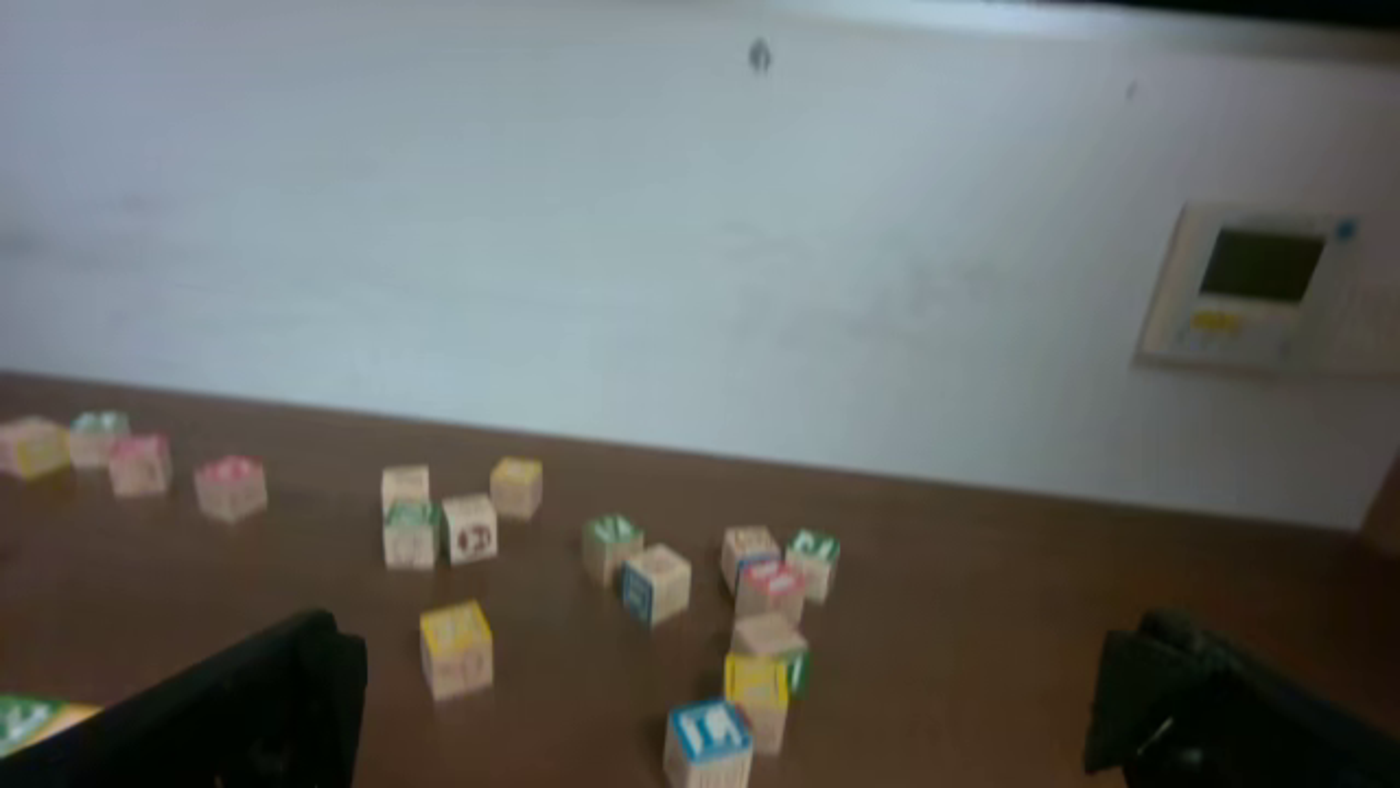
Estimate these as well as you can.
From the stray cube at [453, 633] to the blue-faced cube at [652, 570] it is 12 cm.
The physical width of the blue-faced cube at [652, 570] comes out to 4 cm.
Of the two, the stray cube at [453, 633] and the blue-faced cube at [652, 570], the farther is the blue-faced cube.
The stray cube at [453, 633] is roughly 3 cm across.
